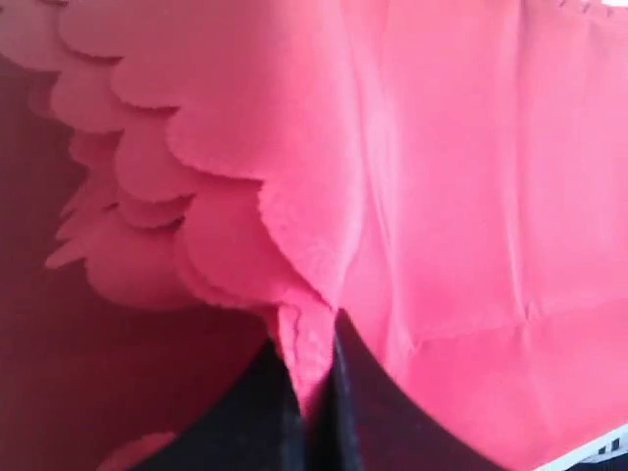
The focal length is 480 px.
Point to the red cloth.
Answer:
(442, 196)

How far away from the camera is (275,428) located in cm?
6.8

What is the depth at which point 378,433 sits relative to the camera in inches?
2.66

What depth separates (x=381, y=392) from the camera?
0.262 feet

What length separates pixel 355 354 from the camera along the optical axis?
0.092 meters

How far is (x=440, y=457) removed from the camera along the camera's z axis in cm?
6.1

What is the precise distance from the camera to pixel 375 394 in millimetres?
79

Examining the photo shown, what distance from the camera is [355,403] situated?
0.076 m
